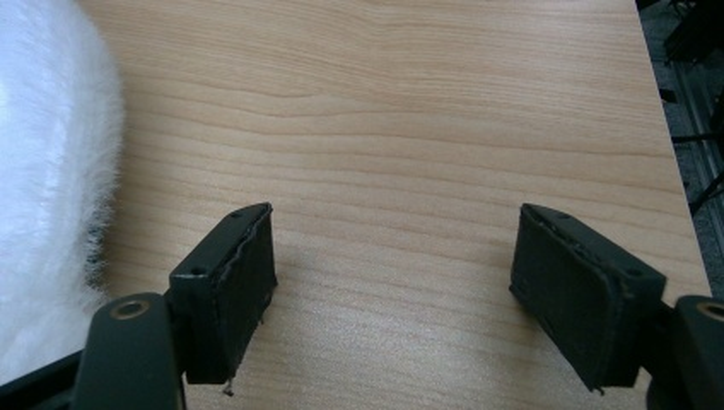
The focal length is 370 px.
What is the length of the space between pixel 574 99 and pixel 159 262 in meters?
0.15

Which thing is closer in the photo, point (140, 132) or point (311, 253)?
point (311, 253)

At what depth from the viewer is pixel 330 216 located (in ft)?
0.37

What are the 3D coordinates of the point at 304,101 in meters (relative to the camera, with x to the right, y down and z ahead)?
(-0.021, -0.038, 0.138)

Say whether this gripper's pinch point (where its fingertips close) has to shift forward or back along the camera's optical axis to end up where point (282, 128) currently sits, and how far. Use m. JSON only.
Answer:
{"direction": "forward", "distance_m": 0.019}

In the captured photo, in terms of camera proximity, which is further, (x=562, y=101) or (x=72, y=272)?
(x=562, y=101)

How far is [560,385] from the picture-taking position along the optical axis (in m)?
0.09

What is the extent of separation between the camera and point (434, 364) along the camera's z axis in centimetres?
9.2

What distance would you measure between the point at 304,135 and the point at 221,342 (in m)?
0.08

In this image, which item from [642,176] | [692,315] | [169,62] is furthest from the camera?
[169,62]

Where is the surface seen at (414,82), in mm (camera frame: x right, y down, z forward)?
(20, -47, 142)

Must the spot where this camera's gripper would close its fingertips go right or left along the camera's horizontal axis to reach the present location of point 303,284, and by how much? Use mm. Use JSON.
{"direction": "left", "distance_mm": 25}

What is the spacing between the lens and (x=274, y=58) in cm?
15.0

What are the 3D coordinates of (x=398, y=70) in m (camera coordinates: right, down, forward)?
(0.015, -0.053, 0.146)

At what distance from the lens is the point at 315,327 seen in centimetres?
9.6

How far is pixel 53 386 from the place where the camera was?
57mm

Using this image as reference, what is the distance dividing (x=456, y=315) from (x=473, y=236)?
0.080ft

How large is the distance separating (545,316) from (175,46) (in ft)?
0.55

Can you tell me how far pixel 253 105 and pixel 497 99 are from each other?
9.1cm

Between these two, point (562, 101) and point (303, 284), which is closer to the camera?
point (303, 284)

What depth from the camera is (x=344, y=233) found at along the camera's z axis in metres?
0.11

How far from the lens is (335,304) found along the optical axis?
3.91 inches

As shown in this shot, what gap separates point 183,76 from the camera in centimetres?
14.6

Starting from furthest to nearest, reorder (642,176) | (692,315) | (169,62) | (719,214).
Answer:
(719,214) > (169,62) > (642,176) > (692,315)

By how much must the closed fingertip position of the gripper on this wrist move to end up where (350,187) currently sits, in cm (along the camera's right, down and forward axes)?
(-1.2, -1.2, 0.7)

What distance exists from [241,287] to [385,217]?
0.175 feet

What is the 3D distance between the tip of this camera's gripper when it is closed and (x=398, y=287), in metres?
0.02
